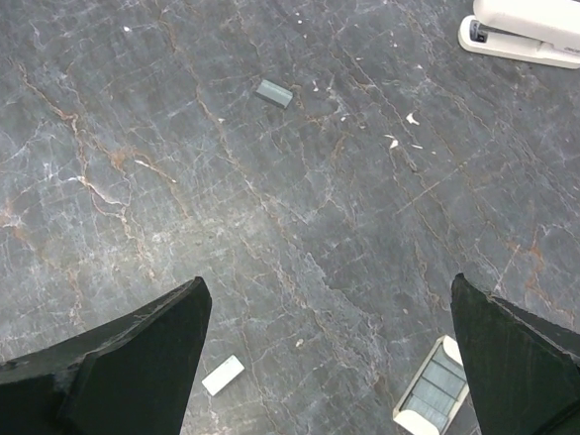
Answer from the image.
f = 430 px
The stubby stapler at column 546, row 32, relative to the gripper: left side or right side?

right

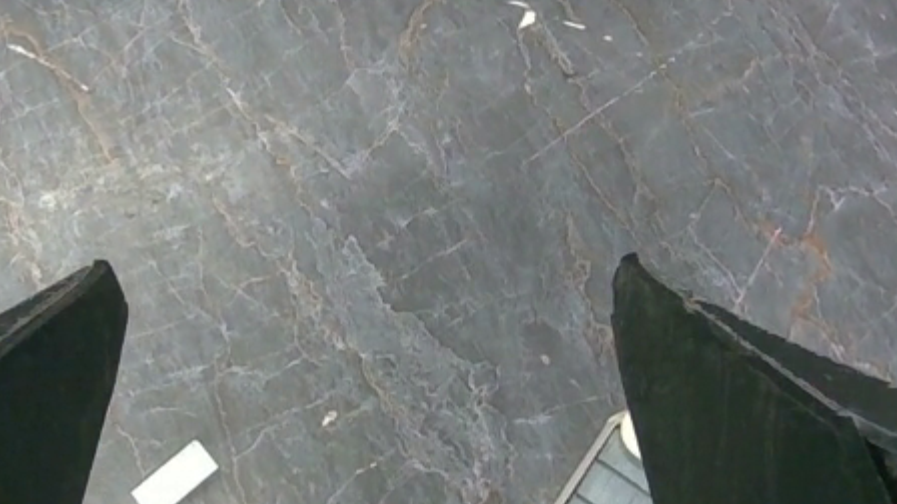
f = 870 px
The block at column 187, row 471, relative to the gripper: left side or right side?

left

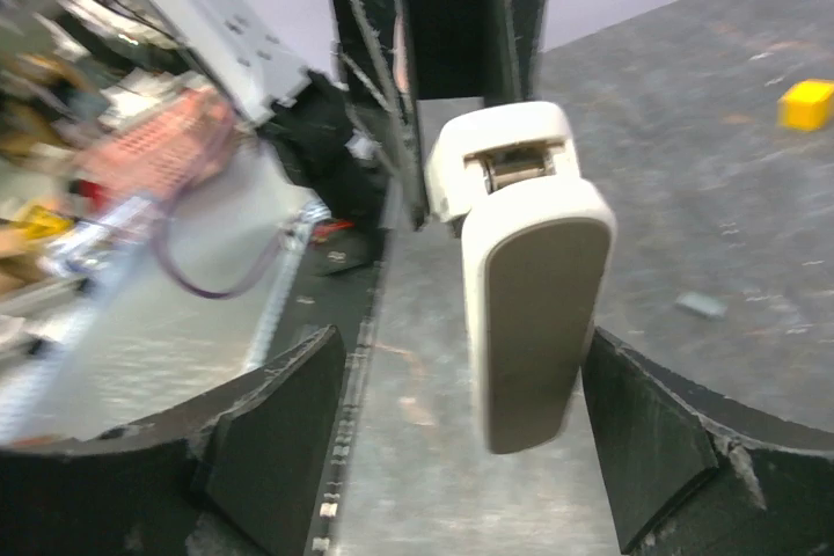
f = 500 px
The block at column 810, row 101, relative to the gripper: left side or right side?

right

